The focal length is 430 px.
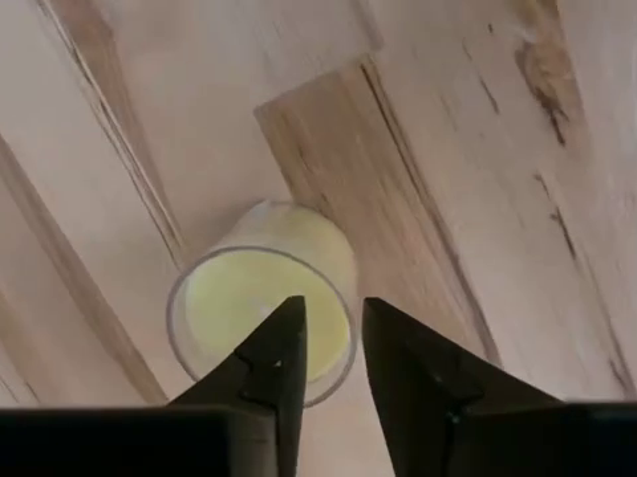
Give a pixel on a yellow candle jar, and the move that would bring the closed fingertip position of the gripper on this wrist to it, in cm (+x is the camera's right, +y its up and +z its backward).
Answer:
[252,298], offset (-2.4, 0.2, -1.0)

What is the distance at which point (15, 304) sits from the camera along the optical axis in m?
0.18

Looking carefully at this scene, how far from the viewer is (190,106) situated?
0.453 ft

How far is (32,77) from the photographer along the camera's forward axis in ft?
0.46

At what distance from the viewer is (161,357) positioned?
176 mm

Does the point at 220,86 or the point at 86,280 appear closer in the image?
the point at 220,86

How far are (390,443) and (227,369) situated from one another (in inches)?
1.57

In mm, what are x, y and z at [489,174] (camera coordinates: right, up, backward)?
(52, 20, -134)

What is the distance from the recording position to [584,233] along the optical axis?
0.447 feet

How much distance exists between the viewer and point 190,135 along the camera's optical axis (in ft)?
0.46

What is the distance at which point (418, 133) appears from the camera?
0.434ft

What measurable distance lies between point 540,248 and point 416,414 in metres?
0.09

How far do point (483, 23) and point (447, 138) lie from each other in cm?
3.2

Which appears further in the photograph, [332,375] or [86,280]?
[86,280]

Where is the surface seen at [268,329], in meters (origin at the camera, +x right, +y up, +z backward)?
(-0.010, -0.018, -0.083)

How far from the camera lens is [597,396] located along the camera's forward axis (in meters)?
0.16

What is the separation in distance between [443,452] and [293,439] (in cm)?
2.7

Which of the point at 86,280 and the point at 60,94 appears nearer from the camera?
the point at 60,94
